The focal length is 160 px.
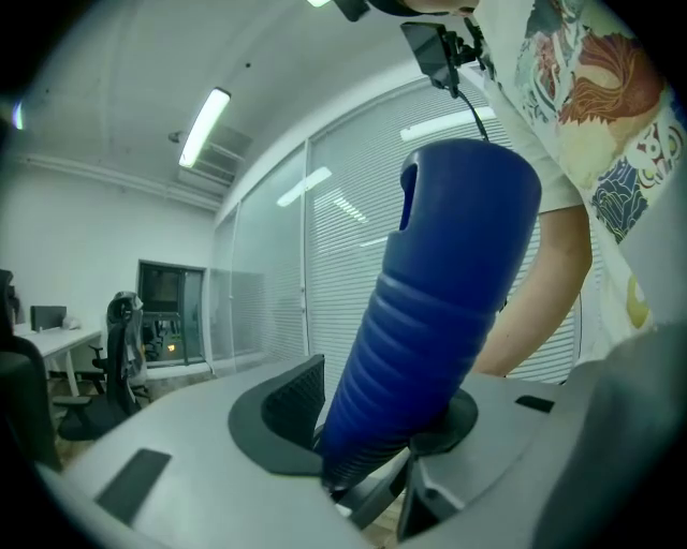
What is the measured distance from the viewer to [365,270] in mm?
749

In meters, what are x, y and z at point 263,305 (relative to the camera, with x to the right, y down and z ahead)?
(-0.682, 0.241, 1.198)

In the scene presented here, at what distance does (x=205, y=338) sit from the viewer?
2.454 meters

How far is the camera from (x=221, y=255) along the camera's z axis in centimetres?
201.9

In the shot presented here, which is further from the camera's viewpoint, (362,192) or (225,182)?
(225,182)

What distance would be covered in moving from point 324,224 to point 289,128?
1.523 metres

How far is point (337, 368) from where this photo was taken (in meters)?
0.781

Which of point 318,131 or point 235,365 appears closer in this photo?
point 318,131

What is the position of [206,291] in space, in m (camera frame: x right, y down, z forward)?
(-2.662, 0.303, 2.458)

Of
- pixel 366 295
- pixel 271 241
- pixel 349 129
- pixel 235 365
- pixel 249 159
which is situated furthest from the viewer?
pixel 249 159

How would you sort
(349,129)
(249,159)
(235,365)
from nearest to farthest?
(349,129), (235,365), (249,159)

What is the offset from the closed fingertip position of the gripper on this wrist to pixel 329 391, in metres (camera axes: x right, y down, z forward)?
(-0.121, 0.610, 0.688)

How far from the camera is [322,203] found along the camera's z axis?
0.948m

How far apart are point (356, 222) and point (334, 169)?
0.446 metres

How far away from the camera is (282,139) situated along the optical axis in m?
1.404

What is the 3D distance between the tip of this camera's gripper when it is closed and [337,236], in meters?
0.795

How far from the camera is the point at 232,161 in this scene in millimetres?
2200

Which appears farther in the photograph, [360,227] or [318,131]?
[318,131]

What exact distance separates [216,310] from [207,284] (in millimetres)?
842

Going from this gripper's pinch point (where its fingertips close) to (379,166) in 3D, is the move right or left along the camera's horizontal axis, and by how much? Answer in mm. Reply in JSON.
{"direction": "right", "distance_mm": 153}

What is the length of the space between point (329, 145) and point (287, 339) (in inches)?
55.36

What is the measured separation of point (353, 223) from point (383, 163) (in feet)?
1.196

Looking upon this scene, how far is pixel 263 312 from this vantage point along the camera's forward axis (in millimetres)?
1193

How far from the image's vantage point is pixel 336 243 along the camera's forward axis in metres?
0.857

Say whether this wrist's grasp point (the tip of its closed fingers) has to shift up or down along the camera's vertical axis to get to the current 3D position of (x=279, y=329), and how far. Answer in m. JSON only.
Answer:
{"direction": "down", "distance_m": 0.333}

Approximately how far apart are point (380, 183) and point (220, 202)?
3252mm

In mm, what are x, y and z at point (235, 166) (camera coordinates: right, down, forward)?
(-2048, -1963, 2256)
